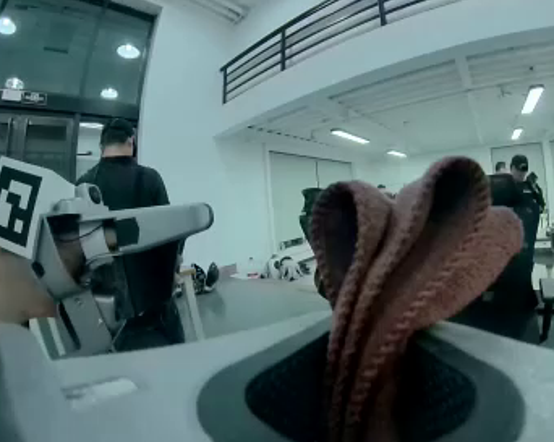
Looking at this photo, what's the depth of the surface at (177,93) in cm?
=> 372 cm
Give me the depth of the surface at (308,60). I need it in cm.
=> 249 cm
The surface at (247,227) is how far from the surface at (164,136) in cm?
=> 203 cm
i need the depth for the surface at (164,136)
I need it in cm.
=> 367 cm
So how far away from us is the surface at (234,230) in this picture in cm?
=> 449 cm
